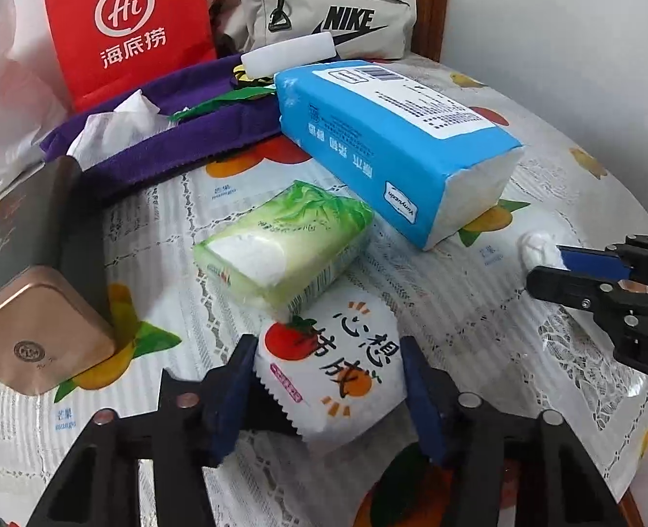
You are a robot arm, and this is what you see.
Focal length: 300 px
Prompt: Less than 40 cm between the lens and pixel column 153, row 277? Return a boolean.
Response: True

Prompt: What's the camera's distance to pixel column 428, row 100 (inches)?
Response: Depth: 6.1 in.

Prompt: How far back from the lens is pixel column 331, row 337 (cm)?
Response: The camera is 11.1 cm from pixel column 331, row 337.

